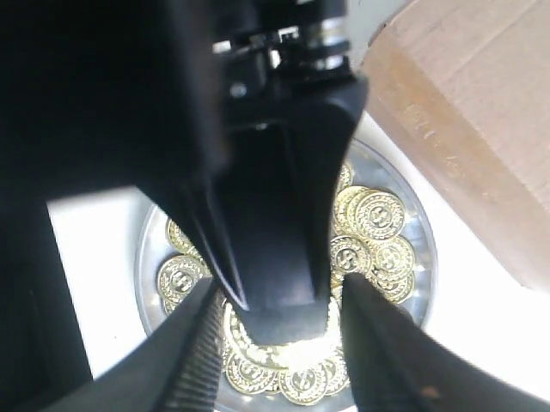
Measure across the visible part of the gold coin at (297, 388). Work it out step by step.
Real size ≈ 3.3 cm
Endpoints: (281, 392), (328, 381)
Apparent size = √((328 - 281)² + (392 - 381)²) = 48 px
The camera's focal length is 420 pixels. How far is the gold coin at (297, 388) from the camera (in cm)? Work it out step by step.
Depth = focal length × real size / apparent size = 420 × 3.3 / 48 = 28.9 cm
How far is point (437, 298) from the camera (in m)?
0.301
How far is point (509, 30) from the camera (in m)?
0.200
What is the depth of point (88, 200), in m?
0.302
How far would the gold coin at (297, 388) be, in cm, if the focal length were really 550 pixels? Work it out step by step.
Depth = focal length × real size / apparent size = 550 × 3.3 / 48 = 37.8 cm
